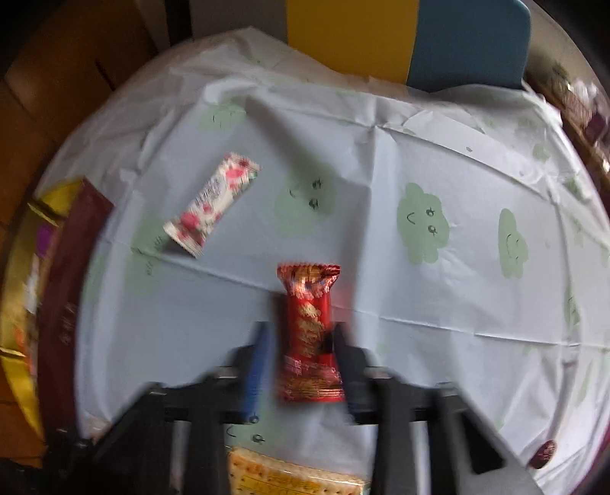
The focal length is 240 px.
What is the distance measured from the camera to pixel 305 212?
0.536 ft

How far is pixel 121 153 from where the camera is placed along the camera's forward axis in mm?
218

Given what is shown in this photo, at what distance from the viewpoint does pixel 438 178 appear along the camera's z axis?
0.551 ft

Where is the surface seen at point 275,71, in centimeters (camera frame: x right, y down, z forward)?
(-4.8, -40.0, 35.6)

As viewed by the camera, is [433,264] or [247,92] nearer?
[433,264]

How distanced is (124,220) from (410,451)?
0.262m

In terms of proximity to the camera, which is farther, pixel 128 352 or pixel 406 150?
pixel 406 150

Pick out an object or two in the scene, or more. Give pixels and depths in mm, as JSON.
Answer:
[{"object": "small red packet", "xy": [309, 324], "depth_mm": 122}, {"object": "white-and-pink packet", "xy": [214, 202], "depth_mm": 165}]

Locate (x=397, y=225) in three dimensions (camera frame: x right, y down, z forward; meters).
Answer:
(0.071, -0.029, 0.156)

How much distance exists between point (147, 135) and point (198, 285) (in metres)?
0.226

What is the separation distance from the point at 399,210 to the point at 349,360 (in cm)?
11.9

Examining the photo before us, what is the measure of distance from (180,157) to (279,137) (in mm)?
94

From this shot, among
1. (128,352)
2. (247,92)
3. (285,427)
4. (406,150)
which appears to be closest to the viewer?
(285,427)

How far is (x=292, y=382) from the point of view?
4.58 inches

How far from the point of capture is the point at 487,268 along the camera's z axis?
14.2 centimetres

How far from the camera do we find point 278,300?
0.477 ft

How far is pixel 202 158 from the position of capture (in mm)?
182

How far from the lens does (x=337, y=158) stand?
17.3 cm
